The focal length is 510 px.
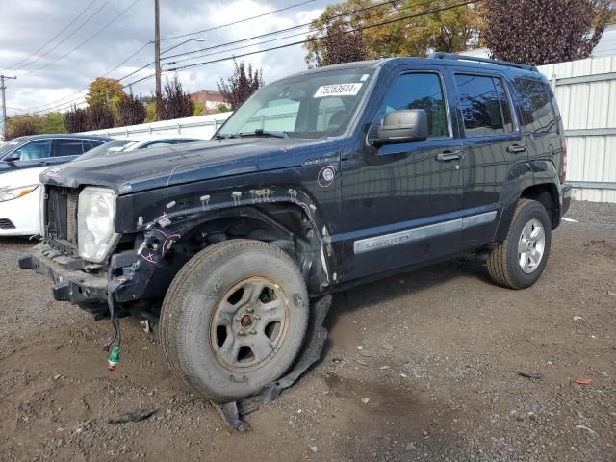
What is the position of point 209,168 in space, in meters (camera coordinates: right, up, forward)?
(-0.54, 0.34, 2.79)

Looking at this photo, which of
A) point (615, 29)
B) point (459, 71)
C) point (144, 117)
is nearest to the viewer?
point (459, 71)

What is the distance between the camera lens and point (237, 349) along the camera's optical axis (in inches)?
116

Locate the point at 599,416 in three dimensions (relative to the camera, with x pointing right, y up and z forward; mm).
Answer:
(1581, -1006, 2785)

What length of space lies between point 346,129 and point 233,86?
19346 millimetres

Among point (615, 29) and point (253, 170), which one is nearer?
point (253, 170)

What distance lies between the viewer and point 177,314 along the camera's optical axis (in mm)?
2688

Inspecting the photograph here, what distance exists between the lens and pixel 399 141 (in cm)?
339

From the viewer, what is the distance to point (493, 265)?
16.0ft

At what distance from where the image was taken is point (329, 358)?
3592 millimetres

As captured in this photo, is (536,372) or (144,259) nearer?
(144,259)

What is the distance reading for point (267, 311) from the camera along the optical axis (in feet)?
9.97

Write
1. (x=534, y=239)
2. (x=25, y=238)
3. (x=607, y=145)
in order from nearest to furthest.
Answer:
1. (x=534, y=239)
2. (x=25, y=238)
3. (x=607, y=145)

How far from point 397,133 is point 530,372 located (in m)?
1.77

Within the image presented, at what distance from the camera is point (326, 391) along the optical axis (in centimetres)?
313

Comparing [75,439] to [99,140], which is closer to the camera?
[75,439]

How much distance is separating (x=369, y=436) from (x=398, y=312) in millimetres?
1902

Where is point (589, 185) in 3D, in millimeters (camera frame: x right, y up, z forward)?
(5625, 914, 10250)

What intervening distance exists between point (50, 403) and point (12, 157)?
718cm

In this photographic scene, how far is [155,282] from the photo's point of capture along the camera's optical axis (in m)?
2.88

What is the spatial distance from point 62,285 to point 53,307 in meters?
2.14

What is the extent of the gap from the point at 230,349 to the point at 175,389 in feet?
1.81

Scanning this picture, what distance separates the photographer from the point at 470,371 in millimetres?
3377
